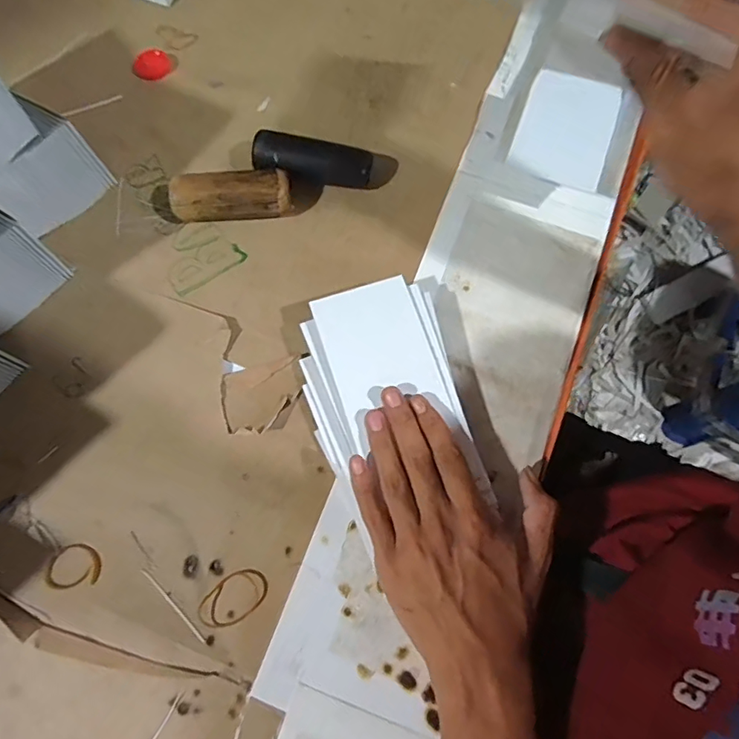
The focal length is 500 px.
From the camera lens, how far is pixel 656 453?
477 mm

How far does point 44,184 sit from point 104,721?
0.399 m

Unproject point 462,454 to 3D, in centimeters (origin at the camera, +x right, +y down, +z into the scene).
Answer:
(6.4, 5.9, 34.9)

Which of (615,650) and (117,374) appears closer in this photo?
(615,650)

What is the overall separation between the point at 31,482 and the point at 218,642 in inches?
7.21

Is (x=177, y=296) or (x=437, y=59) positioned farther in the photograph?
(x=437, y=59)

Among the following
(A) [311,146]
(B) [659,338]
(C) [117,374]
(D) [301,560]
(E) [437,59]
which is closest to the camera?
(D) [301,560]

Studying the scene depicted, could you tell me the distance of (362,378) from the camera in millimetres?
375

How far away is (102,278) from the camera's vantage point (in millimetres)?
427

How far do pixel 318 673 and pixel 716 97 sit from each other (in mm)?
394

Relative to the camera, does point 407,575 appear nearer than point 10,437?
Yes

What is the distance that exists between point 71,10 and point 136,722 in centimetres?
65.8

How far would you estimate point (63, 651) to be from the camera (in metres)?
0.337

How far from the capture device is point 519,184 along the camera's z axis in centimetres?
45.7

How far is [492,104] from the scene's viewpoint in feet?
1.600

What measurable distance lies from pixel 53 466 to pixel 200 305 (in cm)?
16.4

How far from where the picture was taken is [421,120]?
483mm

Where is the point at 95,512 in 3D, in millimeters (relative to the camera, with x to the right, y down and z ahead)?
(-202, 105, 368)

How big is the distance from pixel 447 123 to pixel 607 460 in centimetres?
34.5

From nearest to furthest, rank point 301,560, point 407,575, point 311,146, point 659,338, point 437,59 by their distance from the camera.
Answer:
point 407,575 < point 301,560 < point 311,146 < point 437,59 < point 659,338

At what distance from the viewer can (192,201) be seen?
16.70 inches

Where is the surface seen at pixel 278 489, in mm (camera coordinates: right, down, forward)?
(-68, 90, 377)

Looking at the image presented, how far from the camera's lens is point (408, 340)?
0.382 metres
